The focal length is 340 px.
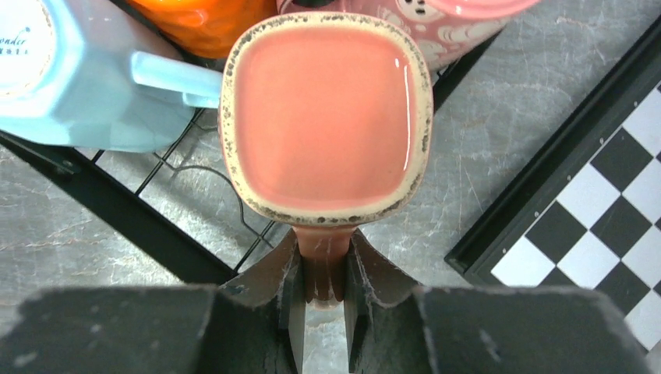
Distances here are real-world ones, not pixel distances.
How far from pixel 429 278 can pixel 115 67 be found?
0.850 ft

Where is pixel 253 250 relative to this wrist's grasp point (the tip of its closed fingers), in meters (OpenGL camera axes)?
(-0.059, -0.034, -0.123)

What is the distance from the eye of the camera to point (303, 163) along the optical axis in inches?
3.19

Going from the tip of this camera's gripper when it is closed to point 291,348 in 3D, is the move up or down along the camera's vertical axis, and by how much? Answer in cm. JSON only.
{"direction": "down", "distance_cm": 1.7}

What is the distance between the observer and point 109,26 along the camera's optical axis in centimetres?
14.2

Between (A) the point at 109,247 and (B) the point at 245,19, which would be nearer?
(B) the point at 245,19

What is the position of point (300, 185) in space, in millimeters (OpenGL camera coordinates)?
(-7, 1, -82)

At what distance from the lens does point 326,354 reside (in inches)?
11.20

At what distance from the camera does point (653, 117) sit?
24.2cm

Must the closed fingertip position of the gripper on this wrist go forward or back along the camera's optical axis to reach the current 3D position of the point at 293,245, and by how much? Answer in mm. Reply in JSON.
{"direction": "back", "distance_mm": 42}

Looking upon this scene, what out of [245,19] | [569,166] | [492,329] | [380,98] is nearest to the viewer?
[492,329]

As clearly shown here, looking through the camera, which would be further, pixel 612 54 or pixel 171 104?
pixel 612 54

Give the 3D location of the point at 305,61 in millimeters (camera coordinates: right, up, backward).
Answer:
(-5, 29, -77)

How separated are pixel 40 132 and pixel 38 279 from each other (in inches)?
7.47

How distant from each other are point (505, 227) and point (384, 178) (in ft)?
0.658

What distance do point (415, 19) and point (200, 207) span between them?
206mm

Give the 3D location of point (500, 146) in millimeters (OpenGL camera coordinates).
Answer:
(142, 34, -277)

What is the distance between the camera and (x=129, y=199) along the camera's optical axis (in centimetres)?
22.5

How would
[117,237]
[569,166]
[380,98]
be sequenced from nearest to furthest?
[380,98] < [569,166] < [117,237]

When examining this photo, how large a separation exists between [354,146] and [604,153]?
254 mm

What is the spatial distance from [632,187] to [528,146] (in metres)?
0.075

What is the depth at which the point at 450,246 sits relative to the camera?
11.09 inches

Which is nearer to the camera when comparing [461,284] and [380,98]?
[380,98]

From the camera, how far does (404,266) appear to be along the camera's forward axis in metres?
0.281

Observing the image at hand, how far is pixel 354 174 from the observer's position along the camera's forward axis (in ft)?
0.269

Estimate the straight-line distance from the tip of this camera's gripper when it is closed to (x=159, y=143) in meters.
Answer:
0.140

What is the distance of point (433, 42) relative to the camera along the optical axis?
0.523 ft
